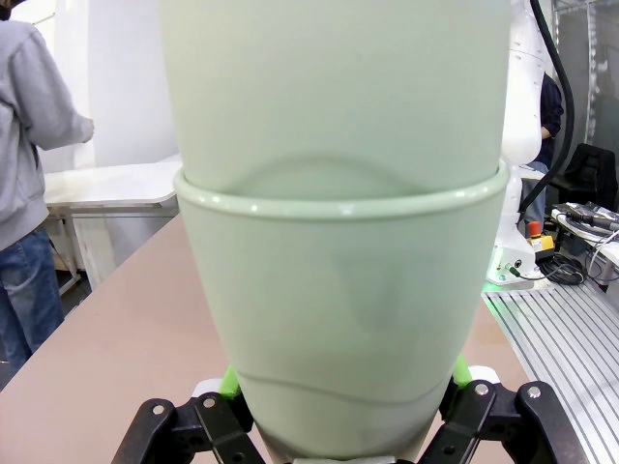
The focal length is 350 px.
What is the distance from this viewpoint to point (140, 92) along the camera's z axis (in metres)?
2.120

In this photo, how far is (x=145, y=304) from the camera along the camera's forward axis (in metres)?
0.467

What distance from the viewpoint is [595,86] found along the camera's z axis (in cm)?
243.8

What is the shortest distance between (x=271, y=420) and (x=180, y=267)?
526mm

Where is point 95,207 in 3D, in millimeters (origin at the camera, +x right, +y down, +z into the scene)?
(-741, -107, 1057)

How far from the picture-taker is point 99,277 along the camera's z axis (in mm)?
2050

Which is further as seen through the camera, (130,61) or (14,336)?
(130,61)

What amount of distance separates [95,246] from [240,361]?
231.4cm

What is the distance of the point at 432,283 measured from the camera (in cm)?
6.3

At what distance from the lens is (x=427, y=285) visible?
0.063m

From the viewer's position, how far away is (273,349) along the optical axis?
0.240ft

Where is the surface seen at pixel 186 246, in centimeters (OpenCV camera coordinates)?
(-23.8, 1.7, 64.9)

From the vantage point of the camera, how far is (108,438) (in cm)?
25.3

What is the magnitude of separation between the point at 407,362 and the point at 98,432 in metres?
0.330

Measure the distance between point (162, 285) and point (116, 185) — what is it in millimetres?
875

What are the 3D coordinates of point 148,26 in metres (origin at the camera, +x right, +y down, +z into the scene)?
(-1.181, -1.552, 2.057)

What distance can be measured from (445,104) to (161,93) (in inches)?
113.32

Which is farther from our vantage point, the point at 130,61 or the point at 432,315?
the point at 130,61

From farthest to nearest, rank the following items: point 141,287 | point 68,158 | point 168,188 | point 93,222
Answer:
point 93,222 → point 68,158 → point 168,188 → point 141,287

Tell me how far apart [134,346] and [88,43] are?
76.47 inches

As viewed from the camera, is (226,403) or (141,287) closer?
(226,403)

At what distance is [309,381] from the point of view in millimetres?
75

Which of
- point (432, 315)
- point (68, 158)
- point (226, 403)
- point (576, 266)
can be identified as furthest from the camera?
point (68, 158)
